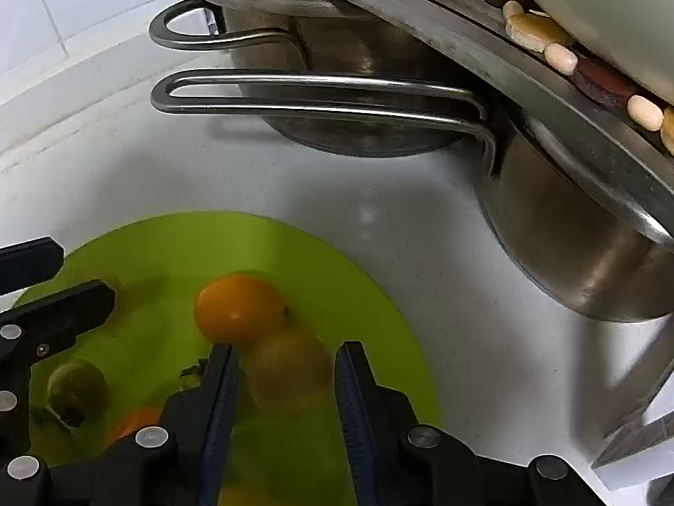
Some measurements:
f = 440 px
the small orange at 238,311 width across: 4cm.
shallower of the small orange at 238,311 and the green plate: The small orange.
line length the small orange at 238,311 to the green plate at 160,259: 6cm.
